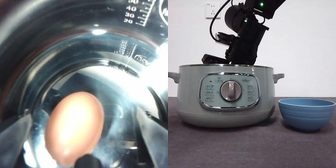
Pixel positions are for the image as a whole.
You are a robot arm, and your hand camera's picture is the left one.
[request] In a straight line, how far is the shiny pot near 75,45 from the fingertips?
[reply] 0.061 m
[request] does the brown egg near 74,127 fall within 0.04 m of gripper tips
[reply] Yes
